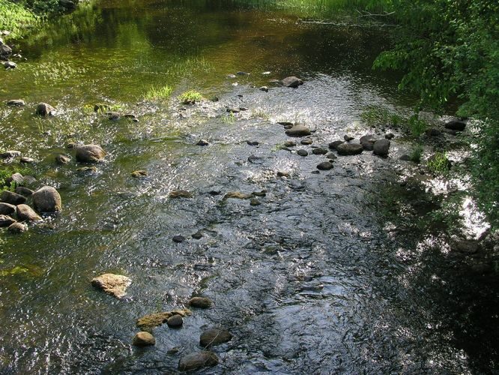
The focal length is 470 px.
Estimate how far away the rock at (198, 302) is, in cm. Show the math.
Endpoints: (189, 301), (211, 304)
True size ≈ 38.1 cm
Size in pixels = √((211 − 189)² + (304 − 301)²) = 22 px
Distance = focal length × true size ÷ size in pixels = 470 × 38.1 ÷ 22 = 814.0 cm
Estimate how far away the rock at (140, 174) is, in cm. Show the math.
Endpoints: (131, 174), (147, 173)
True size ≈ 40.3 cm
Size in pixels = √((147 − 131)² + (174 − 173)²) = 16 px
Distance = focal length × true size ÷ size in pixels = 470 × 40.3 ÷ 16 = 1183.8 cm
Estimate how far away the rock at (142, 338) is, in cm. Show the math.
Endpoints: (132, 340), (155, 339)
True size ≈ 33.8 cm
Size in pixels = √((155 − 132)² + (340 − 339)²) = 23 px
Distance = focal length × true size ÷ size in pixels = 470 × 33.8 ÷ 23 = 690.7 cm
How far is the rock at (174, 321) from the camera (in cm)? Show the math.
Endpoints: (166, 321), (183, 321)
True size ≈ 26.9 cm
Size in pixels = 183 − 166 = 17 px
Distance = focal length × true size ÷ size in pixels = 470 × 26.9 ÷ 17 = 743.7 cm
